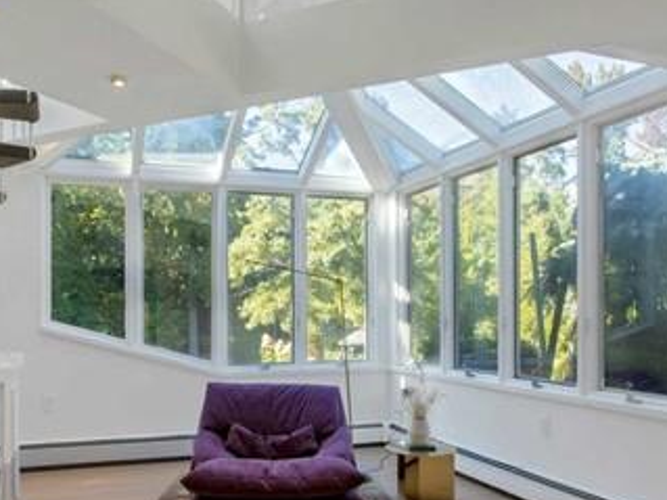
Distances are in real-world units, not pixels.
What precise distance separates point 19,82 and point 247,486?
2.31 m

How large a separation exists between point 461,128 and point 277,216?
1.87 m

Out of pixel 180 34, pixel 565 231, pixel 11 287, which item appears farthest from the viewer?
pixel 11 287

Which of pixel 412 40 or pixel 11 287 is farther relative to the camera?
pixel 11 287

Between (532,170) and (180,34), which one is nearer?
(180,34)

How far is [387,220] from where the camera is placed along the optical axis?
6.68 m

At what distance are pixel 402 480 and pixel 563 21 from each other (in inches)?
115

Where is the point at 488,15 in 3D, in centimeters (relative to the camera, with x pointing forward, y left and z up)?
(314, -65, 99)

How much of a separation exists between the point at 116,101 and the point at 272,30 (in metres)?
0.99

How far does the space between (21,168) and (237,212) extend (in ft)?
6.08

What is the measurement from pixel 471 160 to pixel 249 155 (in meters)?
1.97

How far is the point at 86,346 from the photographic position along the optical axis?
564 cm

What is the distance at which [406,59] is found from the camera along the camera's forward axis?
3.38 metres

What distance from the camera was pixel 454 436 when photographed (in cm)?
544

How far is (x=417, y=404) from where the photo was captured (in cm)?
466

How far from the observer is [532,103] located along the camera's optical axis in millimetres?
4736

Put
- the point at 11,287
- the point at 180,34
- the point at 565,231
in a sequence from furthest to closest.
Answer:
the point at 11,287 → the point at 565,231 → the point at 180,34

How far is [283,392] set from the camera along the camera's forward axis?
4.46 metres

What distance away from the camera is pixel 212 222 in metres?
6.27

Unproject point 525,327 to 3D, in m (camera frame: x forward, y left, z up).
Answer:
(4.91, -1.31, -0.54)

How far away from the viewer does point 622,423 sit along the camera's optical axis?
3.85 m

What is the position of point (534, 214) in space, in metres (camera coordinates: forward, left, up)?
(4.86, -1.33, 0.23)

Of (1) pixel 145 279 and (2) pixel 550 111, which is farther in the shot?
(1) pixel 145 279
